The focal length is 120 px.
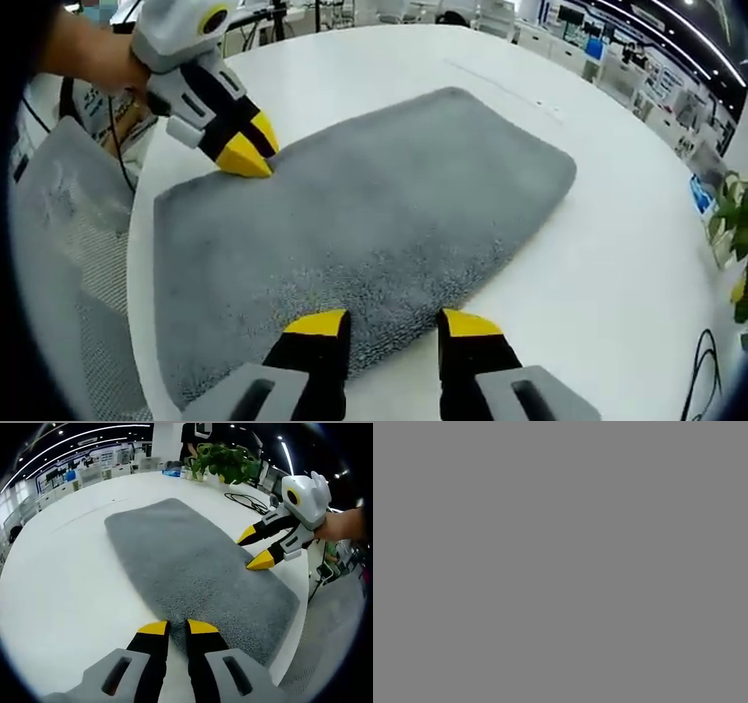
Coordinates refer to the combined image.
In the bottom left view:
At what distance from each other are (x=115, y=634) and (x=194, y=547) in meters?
0.164

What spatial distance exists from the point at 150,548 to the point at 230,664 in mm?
173

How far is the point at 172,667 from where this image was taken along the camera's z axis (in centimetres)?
9.5

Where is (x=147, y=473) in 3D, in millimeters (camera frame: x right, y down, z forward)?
(-292, -760, 785)

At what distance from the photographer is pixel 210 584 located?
0.484 feet

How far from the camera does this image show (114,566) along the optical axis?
0.169 m

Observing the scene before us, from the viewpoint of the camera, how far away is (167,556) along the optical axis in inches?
6.79

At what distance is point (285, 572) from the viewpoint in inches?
8.35

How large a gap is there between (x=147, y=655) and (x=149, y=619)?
74mm

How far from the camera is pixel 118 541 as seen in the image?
198 mm

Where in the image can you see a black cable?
[247, 500]

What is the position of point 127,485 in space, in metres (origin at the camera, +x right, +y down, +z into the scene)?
(-0.277, -0.394, 0.479)

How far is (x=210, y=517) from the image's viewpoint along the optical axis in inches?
11.99

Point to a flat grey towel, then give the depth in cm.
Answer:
(192, 569), 16.0 cm

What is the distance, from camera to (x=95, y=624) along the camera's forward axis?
0.109 m

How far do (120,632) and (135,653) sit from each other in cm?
7.5

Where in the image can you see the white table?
(70,569)

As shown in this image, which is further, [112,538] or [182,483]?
[182,483]

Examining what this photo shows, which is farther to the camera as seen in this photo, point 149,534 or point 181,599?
point 149,534
